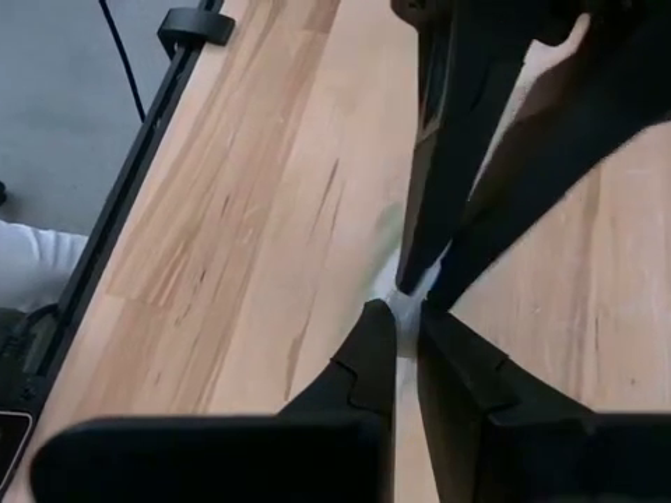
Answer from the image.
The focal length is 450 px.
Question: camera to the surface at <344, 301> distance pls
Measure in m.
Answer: 0.287m

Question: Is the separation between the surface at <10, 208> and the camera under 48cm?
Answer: No

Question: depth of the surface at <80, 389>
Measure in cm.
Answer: 27.4cm

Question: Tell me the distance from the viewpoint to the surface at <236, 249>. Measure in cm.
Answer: 30.2cm

